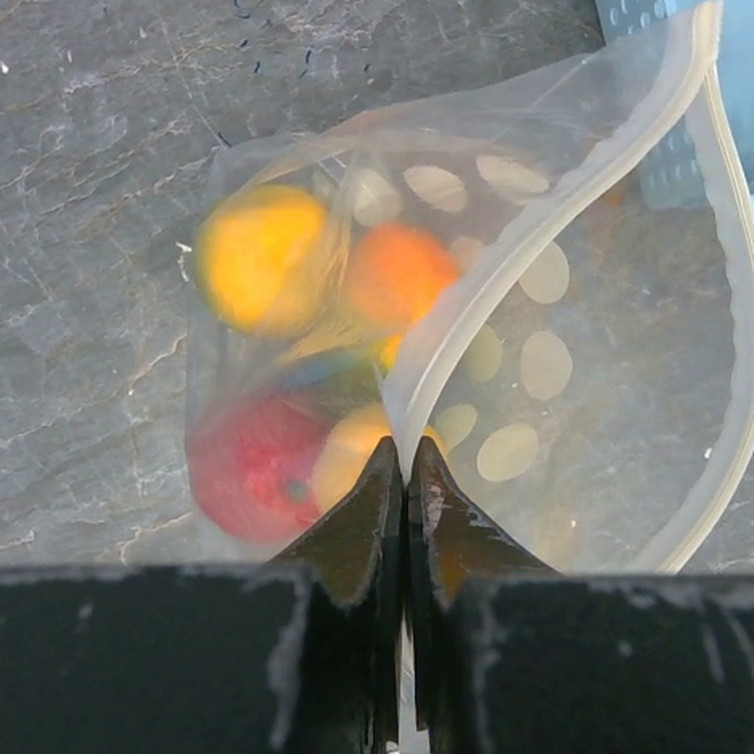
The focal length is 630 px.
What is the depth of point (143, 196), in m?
0.34
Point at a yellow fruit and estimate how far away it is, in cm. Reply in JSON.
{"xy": [275, 307], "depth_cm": 33.1}
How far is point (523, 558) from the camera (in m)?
0.08
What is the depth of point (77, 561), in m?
0.36
